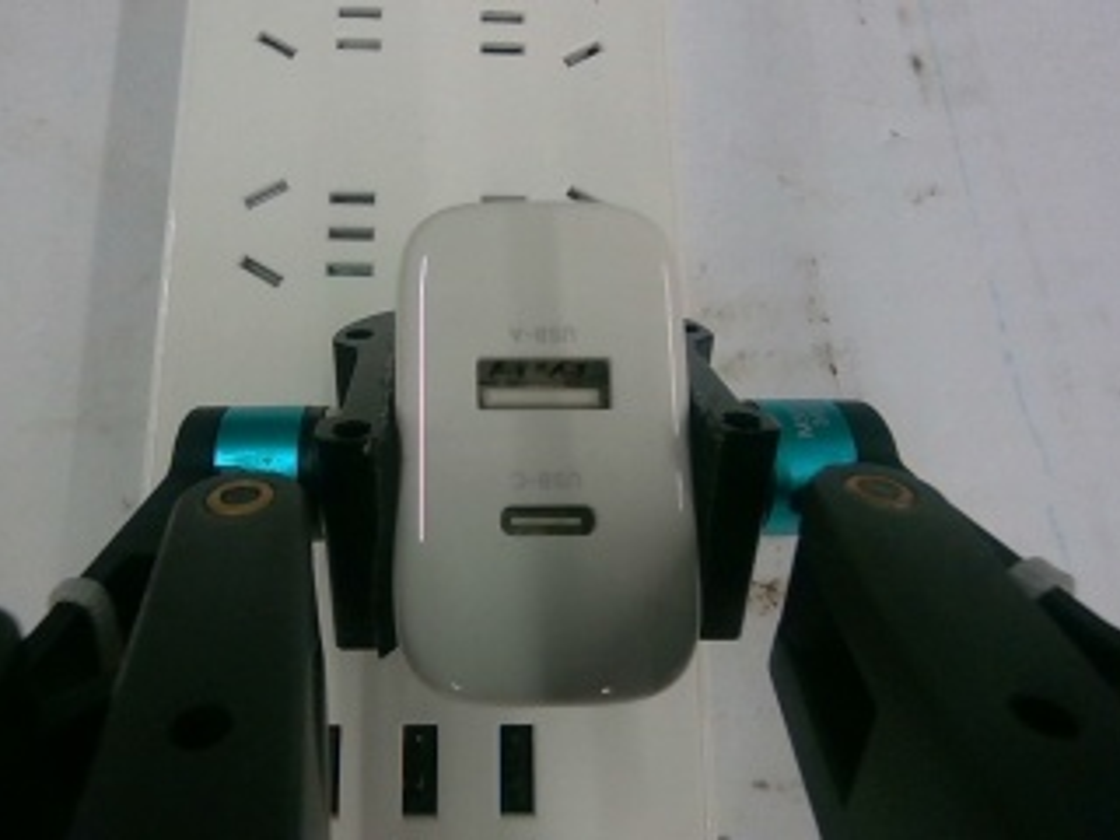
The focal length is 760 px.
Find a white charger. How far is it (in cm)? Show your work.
Pixel: (544, 533)
Edges: (546, 204), (546, 701)
Span in pixels = 701 - 204 = 497 px
Physical span ≈ 6.0 cm
Distance from the camera = focal length × physical span / span in pixels = 760 × 6.0 / 497 = 9.2 cm
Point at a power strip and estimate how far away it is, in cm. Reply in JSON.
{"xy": [376, 113], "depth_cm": 13.0}
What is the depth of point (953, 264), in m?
0.161
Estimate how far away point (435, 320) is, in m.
0.093
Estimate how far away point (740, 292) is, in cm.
15.7
